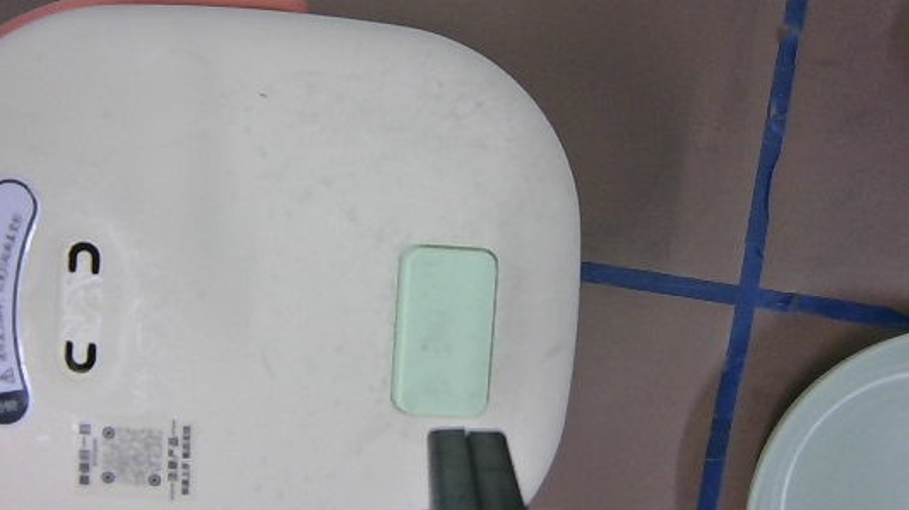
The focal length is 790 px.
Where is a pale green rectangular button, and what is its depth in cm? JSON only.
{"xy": [447, 281], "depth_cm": 20.4}
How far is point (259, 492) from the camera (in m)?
0.21
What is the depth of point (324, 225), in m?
0.20
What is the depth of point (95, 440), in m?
0.20
